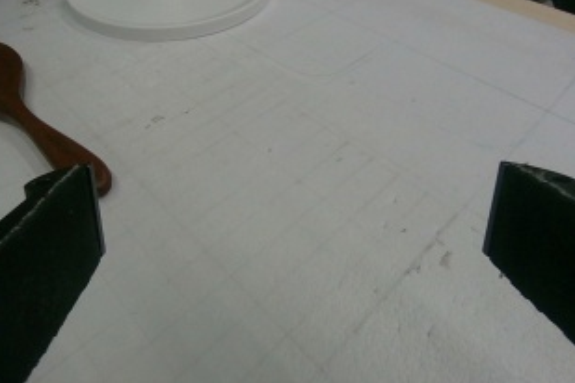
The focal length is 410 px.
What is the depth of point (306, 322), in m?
0.186
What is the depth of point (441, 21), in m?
0.371
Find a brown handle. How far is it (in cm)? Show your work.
Pixel: (64, 151)
Edges: (50, 162), (67, 138)
Apparent span = √((67 − 50)² + (162 − 138)²) = 29 px
Physical span ≈ 1.8 cm
Depth = focal length × physical span / apparent span = 410 × 1.8 / 29 = 25.4 cm
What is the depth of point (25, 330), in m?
0.065
